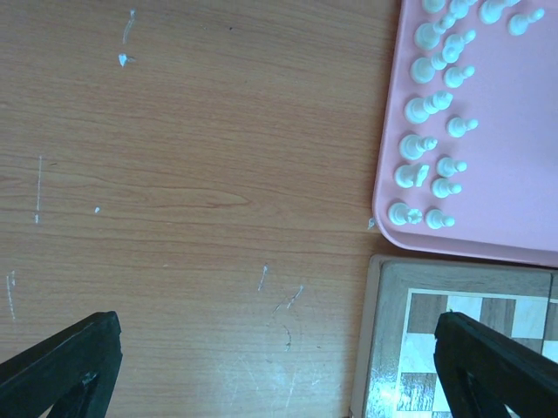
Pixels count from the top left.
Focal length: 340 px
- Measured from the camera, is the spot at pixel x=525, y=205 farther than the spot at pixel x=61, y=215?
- yes
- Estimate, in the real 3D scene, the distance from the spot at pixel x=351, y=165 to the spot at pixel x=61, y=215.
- roughly 21.6 cm
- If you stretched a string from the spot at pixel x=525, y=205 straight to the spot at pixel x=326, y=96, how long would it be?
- roughly 19.4 cm
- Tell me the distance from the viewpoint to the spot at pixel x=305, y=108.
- roughly 25.9 cm
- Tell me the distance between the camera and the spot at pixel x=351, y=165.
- roughly 26.6 cm
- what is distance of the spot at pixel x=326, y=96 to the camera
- roughly 26.0 cm
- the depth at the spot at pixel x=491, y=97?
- roughly 27.6 cm
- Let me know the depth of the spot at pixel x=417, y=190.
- roughly 27.1 cm
